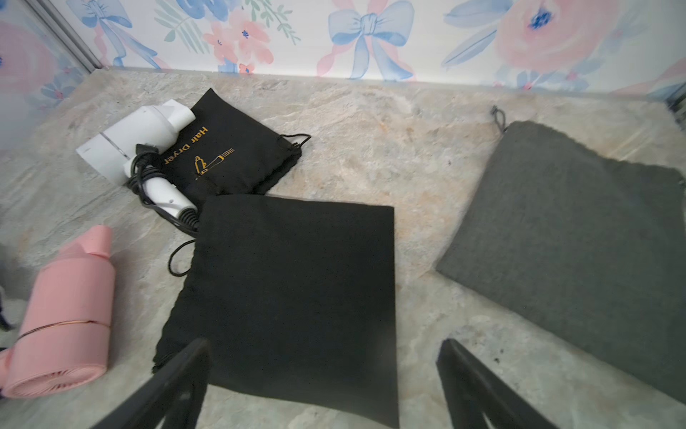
> If motion from the printed black pouch @ (241, 155)'s position to the grey pouch @ (579, 260)'s position continued one more equal step, would it end up to the right or left of the grey pouch @ (579, 260)?
right
> Should a rope on the grey pouch @ (579, 260) be pulled rightwards to centre it in the frame?
no
> If the items were numbered upward starting from the bottom of the picture, which of the white dryer @ (129, 141) or the plain black pouch @ (292, 282) gets the larger number?
the white dryer
> With x increasing rightward in the image, would sorting the list [the white dryer @ (129, 141), the plain black pouch @ (292, 282)] by descending x leave it unchanged?
no
> If the grey pouch @ (579, 260) gets picked up only if it is not closer to the camera than the printed black pouch @ (241, 155), does the grey pouch @ (579, 260) get picked up?
no
> If the image is cropped to the columns between its left edge and the printed black pouch @ (241, 155)'s center, is the white dryer @ (129, 141)'s center inside the crop?
yes
